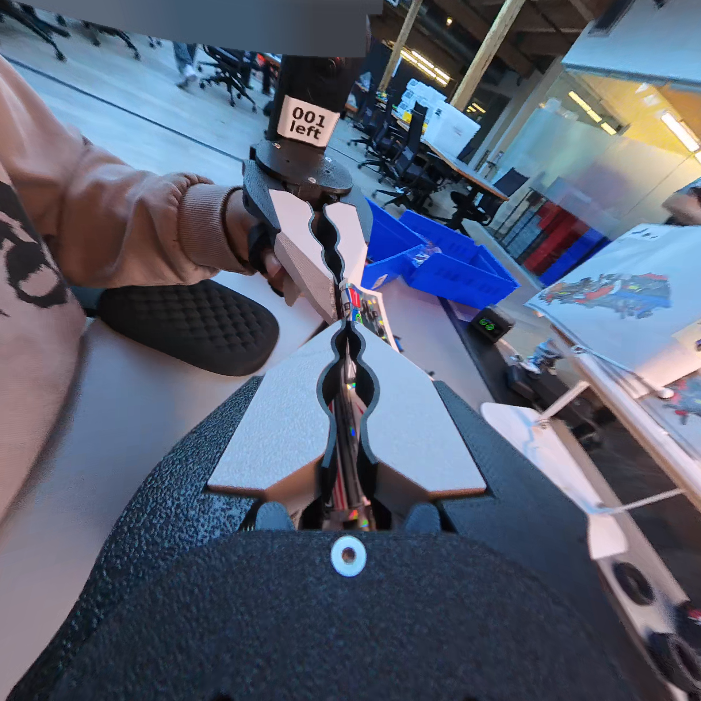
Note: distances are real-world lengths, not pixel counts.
What is the direct line distance between pixel column 587, row 172 and pixel column 562, row 368? -> about 10.8 ft
quick q: pixel column 532, row 129 farther from cam than pixel column 459, row 353? Answer yes or no. -> yes
Taking depth into account, what's the distance between pixel column 501, row 501 and pixel column 459, row 353? -> about 1.8 ft
How much distance separates the camera from pixel column 562, row 368? -> about 8.4 ft
pixel column 221, row 223 or pixel column 587, row 172 nearer to camera -> pixel column 221, row 223
Can you tell how far pixel column 501, row 501 is from the camera? -> about 0.2 ft
